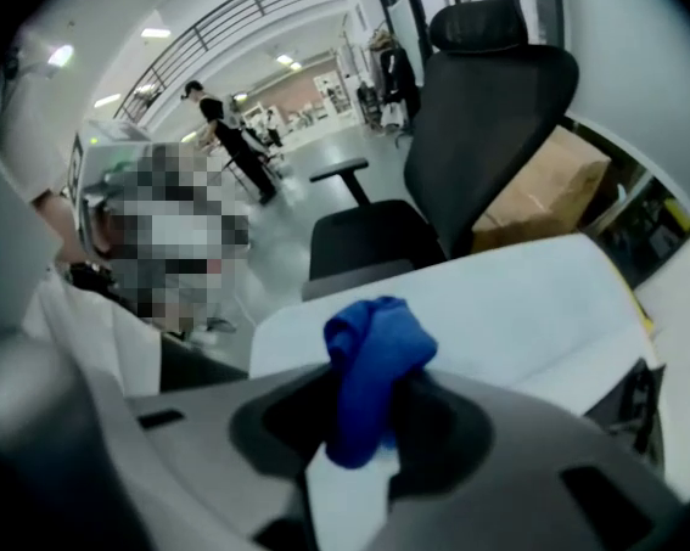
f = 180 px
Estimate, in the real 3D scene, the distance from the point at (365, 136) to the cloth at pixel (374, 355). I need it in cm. Just about 360.0 centimetres.
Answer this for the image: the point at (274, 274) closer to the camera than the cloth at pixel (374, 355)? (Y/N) N
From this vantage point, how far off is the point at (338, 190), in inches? It's roughly 77.9 inches from the lens.
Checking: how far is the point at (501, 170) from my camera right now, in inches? Maybe 9.0 inches.
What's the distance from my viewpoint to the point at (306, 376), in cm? That's 8.6 centimetres.
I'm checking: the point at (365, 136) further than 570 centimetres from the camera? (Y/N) N
